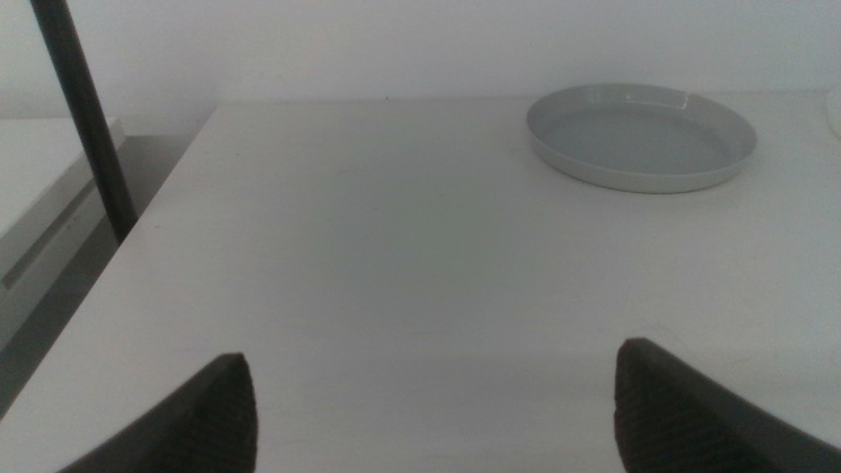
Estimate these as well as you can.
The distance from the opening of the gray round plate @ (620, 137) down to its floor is 1.8 cm.
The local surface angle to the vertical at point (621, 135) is 89 degrees.
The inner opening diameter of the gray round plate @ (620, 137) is 18.2 cm.
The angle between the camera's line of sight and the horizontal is 34 degrees.
